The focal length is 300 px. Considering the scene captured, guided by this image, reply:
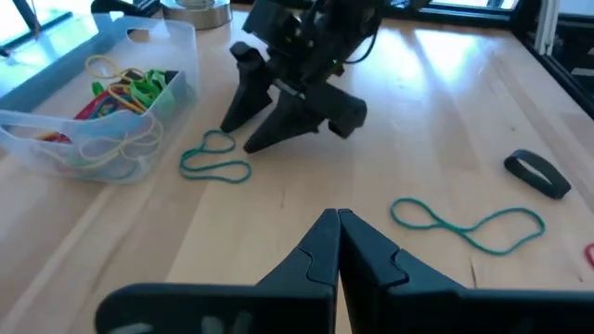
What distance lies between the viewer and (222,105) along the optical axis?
1.246 ft

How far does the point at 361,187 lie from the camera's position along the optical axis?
0.297 m

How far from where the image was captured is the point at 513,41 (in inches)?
22.95

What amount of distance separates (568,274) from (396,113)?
0.235 meters

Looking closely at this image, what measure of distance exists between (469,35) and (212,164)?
1.879 feet

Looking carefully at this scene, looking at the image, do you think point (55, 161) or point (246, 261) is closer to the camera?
point (246, 261)

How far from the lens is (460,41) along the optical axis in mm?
568

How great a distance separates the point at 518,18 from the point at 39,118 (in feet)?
2.548

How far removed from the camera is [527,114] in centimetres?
40.5

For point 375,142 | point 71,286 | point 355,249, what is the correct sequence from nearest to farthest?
point 355,249, point 71,286, point 375,142

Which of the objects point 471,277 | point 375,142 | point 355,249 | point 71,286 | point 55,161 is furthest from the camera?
point 375,142

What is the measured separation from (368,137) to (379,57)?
0.217 meters

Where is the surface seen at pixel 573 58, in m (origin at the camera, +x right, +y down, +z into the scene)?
(0.573, -0.234, 0.623)

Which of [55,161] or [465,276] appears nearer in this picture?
[465,276]

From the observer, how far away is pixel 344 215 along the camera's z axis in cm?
9.9

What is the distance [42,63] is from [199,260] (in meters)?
0.352

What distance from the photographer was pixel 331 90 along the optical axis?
273 millimetres

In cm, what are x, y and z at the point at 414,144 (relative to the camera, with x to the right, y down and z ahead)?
(13.3, -3.1, 34.8)

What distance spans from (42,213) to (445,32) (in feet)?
2.246

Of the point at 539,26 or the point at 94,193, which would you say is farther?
the point at 539,26

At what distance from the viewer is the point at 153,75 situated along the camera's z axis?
1.174 feet

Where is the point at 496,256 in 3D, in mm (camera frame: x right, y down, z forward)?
(166, 72, 251)

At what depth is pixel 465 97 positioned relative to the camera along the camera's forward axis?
427mm
